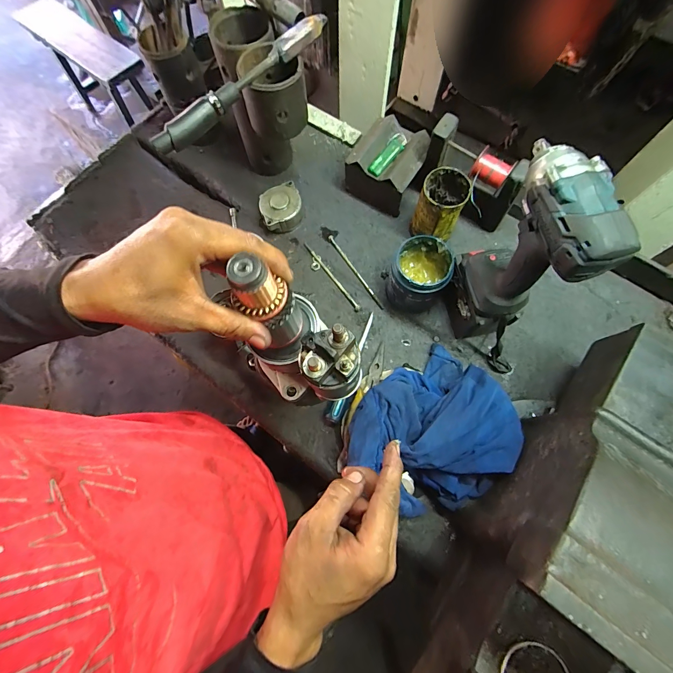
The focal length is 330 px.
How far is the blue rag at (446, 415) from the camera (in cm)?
44.8
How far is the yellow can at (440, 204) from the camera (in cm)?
55.9
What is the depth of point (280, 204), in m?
0.589
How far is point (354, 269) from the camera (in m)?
0.588
